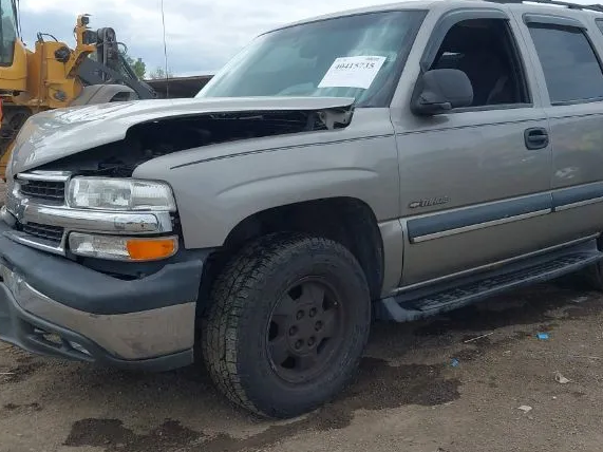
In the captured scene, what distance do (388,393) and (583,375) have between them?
1.07m

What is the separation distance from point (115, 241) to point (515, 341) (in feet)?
8.36

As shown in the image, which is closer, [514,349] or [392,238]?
[392,238]

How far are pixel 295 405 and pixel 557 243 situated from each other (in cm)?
228

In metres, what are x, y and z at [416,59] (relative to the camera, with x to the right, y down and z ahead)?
(0.59, -0.85, 3.69)

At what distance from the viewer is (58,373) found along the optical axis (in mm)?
3790

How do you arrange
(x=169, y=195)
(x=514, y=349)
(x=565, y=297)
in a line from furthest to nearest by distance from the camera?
(x=565, y=297), (x=514, y=349), (x=169, y=195)

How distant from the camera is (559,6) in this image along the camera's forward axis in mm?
4973

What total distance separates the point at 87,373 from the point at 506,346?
2.36 metres

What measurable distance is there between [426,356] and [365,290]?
87 centimetres

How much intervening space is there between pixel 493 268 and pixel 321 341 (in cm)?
135

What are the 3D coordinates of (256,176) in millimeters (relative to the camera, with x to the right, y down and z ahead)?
(-187, -203, 2976)

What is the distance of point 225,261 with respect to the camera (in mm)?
3159

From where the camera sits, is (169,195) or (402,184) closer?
(169,195)

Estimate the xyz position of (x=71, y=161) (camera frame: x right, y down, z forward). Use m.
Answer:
(-1.01, -0.28, 3.17)

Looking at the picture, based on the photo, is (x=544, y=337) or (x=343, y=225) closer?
(x=343, y=225)

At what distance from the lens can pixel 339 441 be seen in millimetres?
3014

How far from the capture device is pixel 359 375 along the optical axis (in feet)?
12.3

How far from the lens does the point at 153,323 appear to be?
9.15ft

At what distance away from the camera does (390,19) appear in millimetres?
3947

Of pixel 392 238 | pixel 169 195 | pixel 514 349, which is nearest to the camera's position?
pixel 169 195

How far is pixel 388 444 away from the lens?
2985 mm

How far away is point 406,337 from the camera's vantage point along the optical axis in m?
4.39
